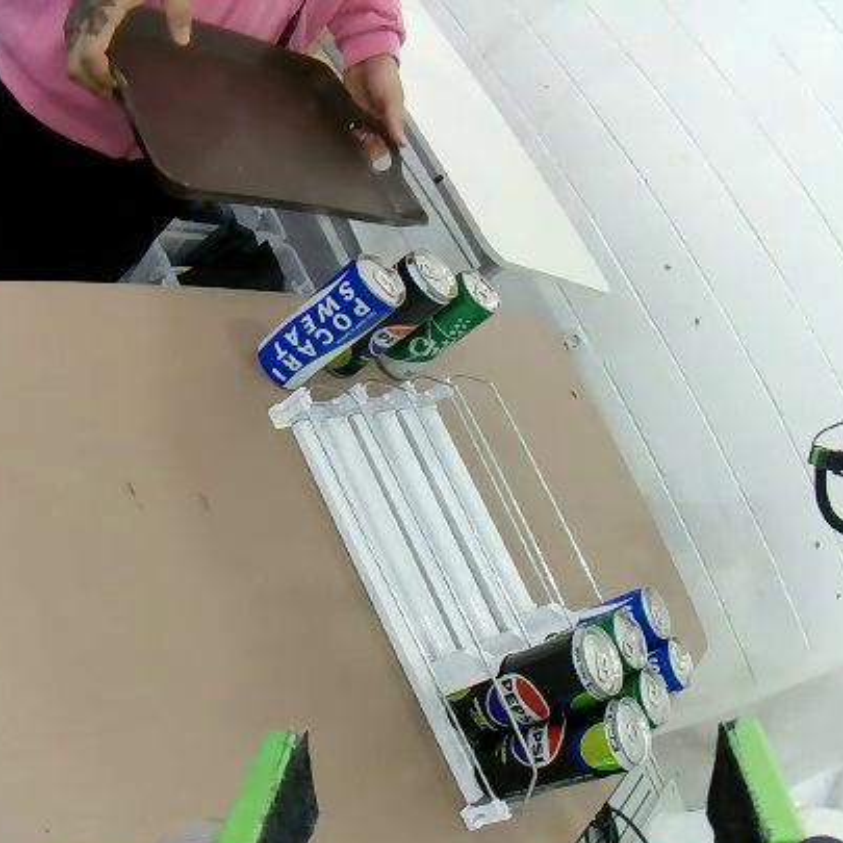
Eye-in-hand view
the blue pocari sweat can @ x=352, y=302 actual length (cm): 14
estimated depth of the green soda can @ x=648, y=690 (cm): 57
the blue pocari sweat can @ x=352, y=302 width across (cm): 5
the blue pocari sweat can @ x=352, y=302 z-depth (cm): 56
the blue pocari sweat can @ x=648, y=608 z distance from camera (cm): 64
